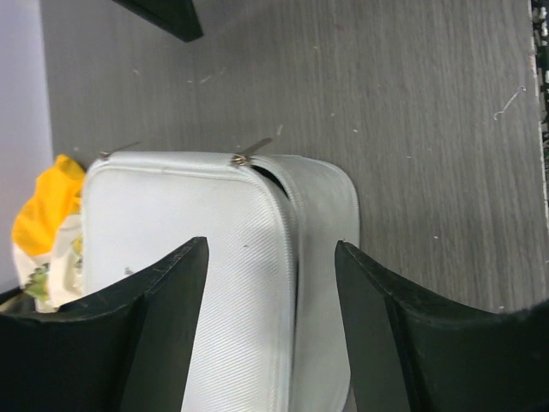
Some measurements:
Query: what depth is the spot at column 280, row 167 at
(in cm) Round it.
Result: 19
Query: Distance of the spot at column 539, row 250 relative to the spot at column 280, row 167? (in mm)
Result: 150
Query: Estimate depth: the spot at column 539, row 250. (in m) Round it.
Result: 0.18
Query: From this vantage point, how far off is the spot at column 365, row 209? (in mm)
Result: 245
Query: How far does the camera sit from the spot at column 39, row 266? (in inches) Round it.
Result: 18
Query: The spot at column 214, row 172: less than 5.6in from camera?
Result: No
